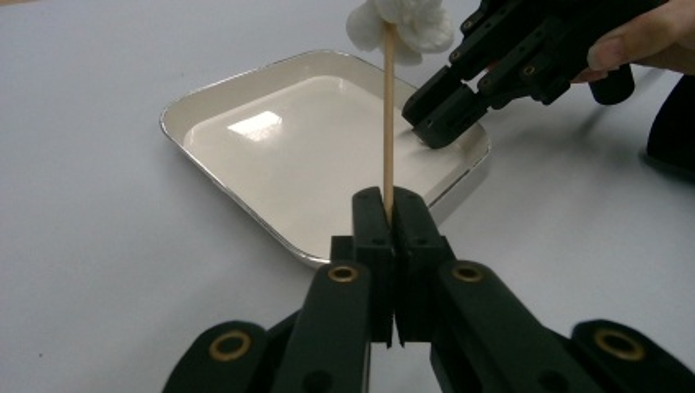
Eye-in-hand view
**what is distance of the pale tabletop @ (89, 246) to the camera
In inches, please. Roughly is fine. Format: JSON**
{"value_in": 6}

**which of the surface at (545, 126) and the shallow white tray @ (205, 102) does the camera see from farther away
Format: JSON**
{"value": "surface at (545, 126)"}

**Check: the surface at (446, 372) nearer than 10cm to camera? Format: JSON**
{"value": true}

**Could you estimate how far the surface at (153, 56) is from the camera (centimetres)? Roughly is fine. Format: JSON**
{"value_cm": 27}

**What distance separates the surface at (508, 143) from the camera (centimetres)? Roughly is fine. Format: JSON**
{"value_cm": 25}

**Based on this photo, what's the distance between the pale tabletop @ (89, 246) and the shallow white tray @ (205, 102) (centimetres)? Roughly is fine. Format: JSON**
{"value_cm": 10}

